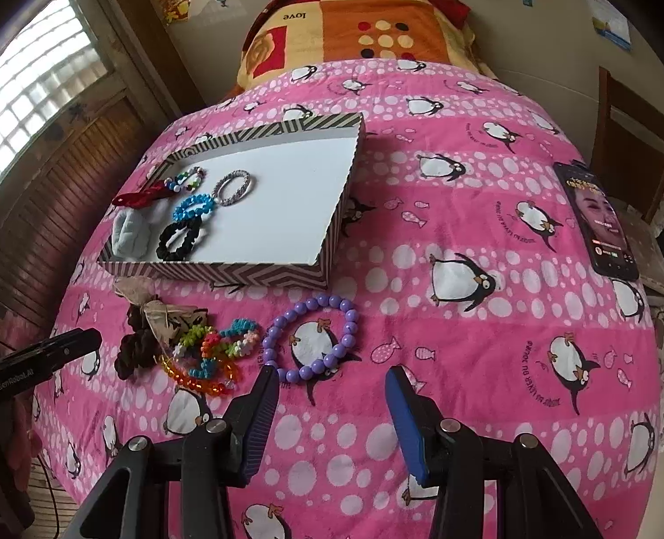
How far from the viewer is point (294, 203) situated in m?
0.275

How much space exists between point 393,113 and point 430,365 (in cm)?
33.2

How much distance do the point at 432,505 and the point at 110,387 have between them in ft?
1.046

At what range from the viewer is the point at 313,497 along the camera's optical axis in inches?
5.01

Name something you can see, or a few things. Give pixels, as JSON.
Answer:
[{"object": "phone", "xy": [596, 219]}]

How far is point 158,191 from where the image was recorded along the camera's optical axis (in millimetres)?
330

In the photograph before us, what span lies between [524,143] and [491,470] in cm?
36.1

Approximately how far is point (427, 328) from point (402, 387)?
0.092 m

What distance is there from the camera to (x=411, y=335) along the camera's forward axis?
178 mm

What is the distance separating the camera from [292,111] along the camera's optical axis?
39.4 cm

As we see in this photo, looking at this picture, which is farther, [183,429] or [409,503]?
[183,429]

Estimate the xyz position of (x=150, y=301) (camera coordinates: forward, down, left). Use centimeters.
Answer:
(21.2, 2.5, 16.8)

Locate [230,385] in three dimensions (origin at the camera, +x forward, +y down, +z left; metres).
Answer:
(0.179, 0.083, 0.075)

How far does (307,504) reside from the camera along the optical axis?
12.5 cm

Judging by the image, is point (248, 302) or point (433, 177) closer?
point (248, 302)

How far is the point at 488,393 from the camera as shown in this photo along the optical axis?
14.3 cm

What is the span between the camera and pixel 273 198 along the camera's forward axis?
0.287 m

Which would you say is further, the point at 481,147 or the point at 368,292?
the point at 481,147
